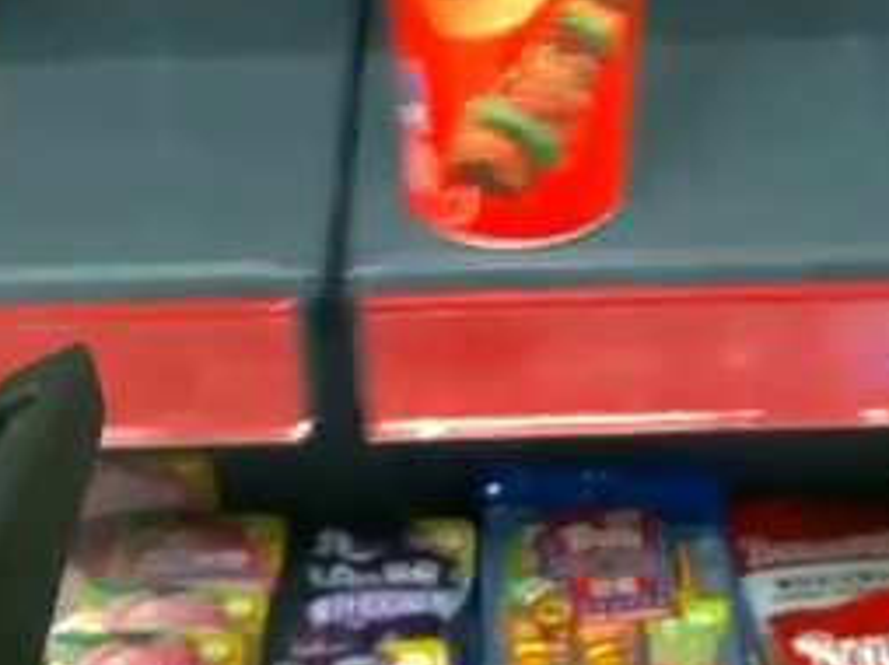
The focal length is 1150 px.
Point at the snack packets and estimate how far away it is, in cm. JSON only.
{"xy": [624, 652], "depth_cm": 68.7}
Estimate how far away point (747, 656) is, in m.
0.69
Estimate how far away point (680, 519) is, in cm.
75.9
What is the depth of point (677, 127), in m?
0.37
